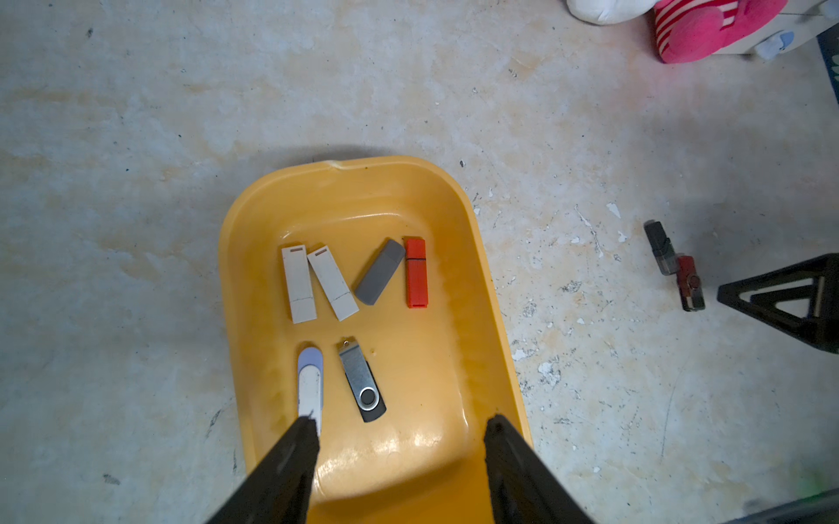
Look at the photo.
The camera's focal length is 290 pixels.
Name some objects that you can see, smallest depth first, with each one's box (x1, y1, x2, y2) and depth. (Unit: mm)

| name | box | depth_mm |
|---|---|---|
| white USB flash drive | [298, 347, 323, 436] | 220 |
| white USB flash drive | [281, 245, 317, 324] | 226 |
| white USB flash drive | [308, 246, 359, 321] | 230 |
| gray USB flash drive | [354, 239, 406, 306] | 238 |
| red USB flash drive | [404, 238, 428, 308] | 243 |
| yellow plastic tray | [219, 157, 531, 523] | 243 |
| pink plush toy | [567, 0, 787, 63] | 334 |

